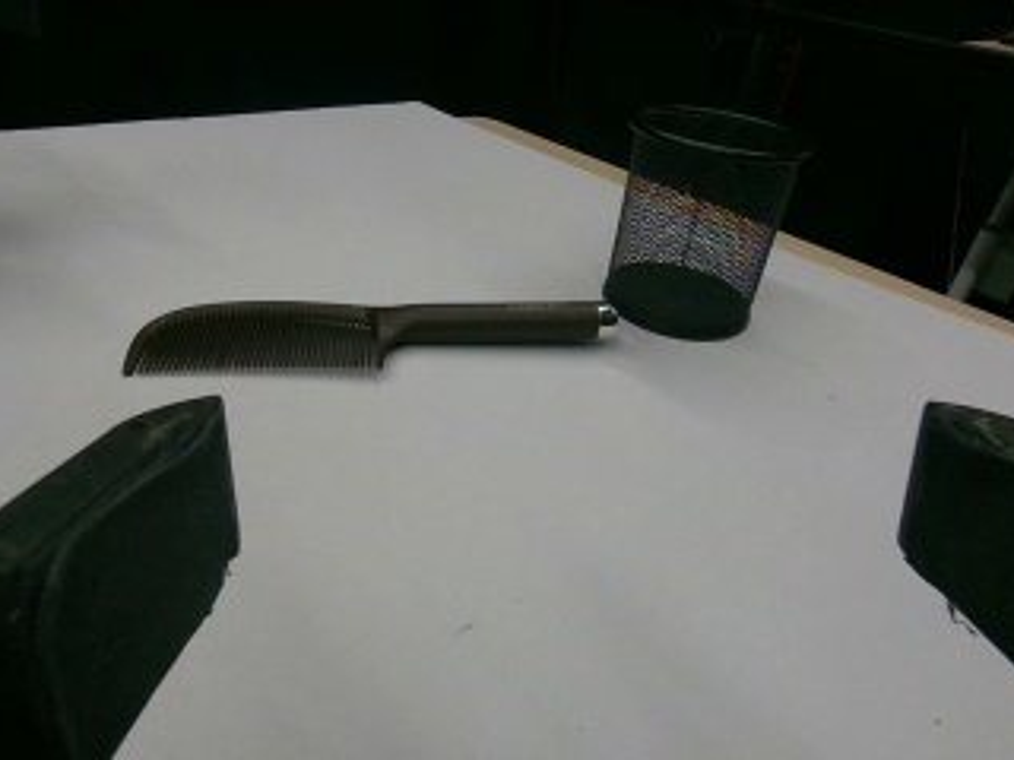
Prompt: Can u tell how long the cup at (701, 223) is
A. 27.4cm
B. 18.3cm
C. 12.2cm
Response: C.

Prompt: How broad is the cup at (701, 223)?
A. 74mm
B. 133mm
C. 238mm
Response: A.

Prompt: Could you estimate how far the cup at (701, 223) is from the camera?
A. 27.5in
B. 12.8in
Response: B.

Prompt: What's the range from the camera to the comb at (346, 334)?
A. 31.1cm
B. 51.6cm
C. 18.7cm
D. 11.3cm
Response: A.

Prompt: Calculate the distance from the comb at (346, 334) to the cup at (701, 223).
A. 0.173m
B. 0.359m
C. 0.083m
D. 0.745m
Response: A.

